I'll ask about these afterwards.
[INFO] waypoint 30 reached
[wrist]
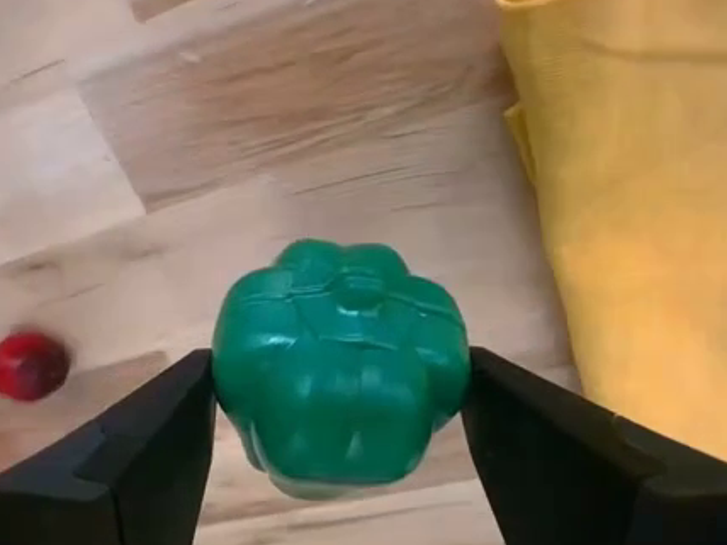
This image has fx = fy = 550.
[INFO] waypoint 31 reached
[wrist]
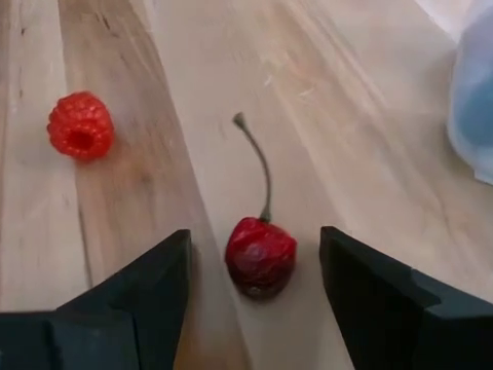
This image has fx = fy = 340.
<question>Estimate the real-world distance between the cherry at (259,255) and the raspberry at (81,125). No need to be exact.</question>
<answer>8 cm.</answer>
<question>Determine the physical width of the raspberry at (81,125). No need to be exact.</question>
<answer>2 cm.</answer>
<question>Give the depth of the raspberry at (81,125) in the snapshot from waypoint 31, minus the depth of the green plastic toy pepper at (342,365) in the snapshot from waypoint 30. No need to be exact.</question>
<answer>3 cm.</answer>
